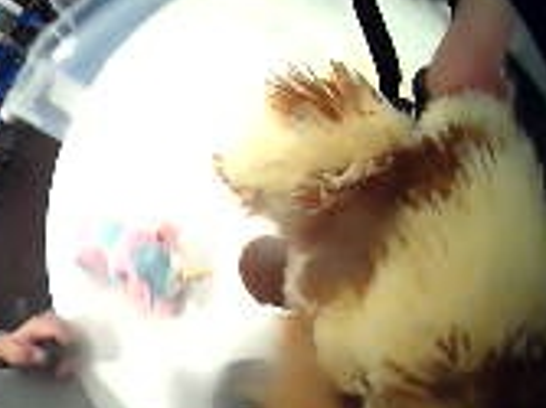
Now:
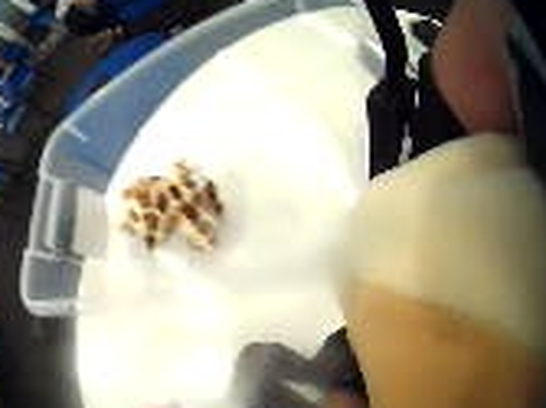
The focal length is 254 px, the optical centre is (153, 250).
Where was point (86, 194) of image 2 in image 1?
[66, 79]
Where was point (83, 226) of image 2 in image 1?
[61, 97]
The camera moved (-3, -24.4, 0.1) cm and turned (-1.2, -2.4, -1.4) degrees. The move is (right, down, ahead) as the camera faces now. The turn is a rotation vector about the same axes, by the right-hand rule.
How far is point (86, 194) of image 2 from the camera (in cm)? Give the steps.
Match in image 1: (66, 79)
Lens distortion: too large to triangulate
Depth by eye ≈ 40.5 cm
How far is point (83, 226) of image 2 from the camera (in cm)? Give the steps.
Match in image 1: (61, 97)
Lens distortion: too large to triangulate
Depth by eye ≈ 38.6 cm
